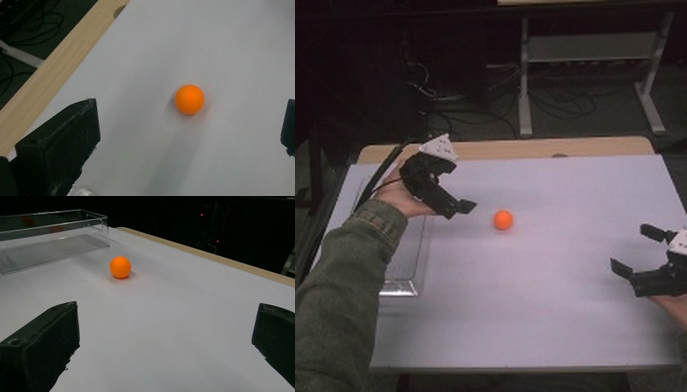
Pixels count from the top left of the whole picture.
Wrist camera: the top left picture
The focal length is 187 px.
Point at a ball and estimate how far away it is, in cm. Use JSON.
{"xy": [189, 99], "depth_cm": 24.4}
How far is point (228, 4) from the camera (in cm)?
36.4
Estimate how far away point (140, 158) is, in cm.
25.6
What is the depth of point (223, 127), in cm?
26.0
